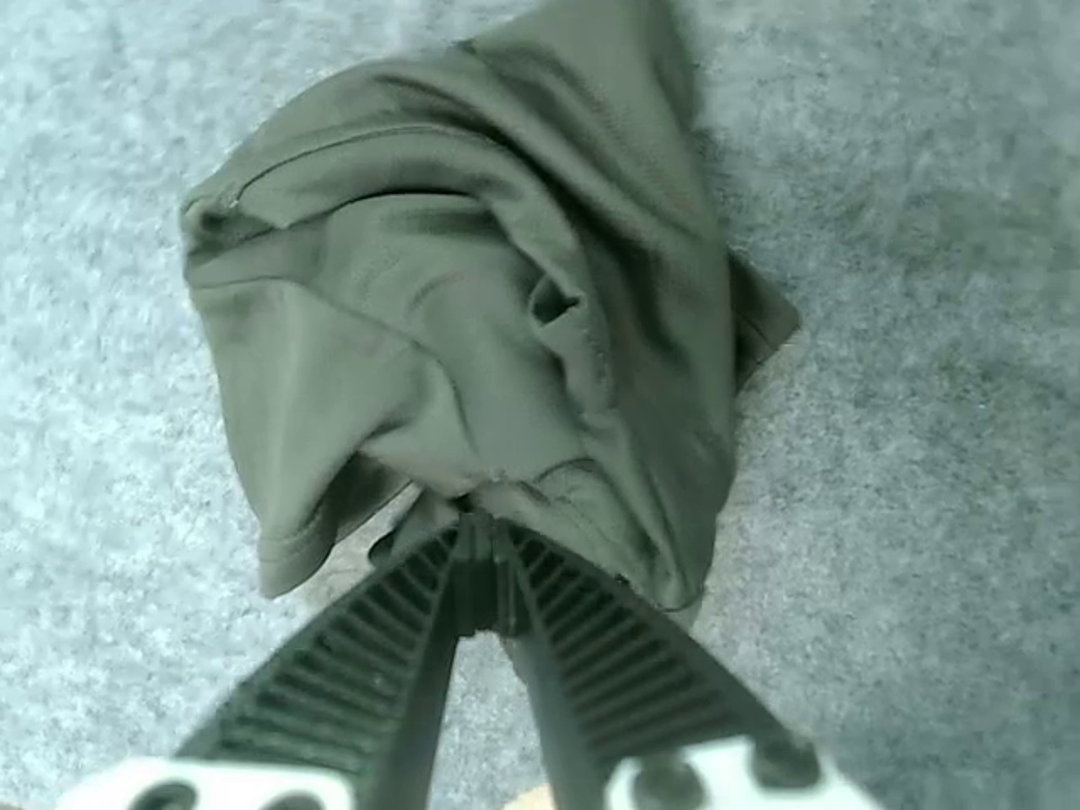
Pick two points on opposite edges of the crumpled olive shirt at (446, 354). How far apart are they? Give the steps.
Physical span ≈ 17.5 cm
Endpoints: (224, 409), (760, 277)
Span in the image = sqrt((760 - 224)^2 + (409 - 277)^2) = 552 px
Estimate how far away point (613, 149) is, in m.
0.201
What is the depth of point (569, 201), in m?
0.202
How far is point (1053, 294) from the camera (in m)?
0.230
